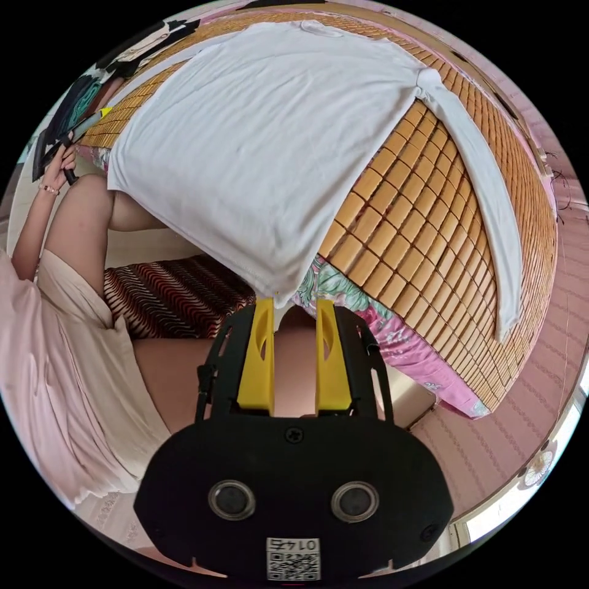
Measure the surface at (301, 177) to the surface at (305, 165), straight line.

16 millimetres

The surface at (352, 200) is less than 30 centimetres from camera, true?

yes

